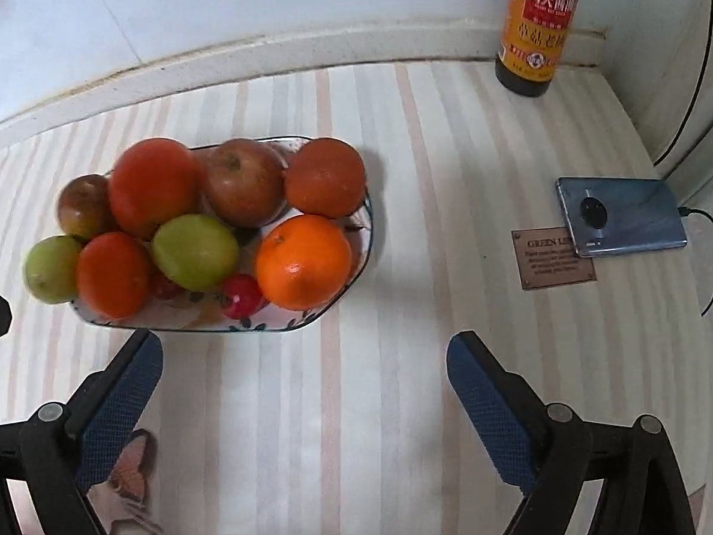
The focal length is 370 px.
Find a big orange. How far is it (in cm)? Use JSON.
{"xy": [304, 260], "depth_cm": 21.4}
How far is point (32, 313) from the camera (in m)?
0.301
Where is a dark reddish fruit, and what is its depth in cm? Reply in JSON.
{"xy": [240, 293], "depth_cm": 23.7}
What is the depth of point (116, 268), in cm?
23.6
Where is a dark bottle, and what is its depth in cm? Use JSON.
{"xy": [547, 6], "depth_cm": 21.5}
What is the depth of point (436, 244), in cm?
26.7
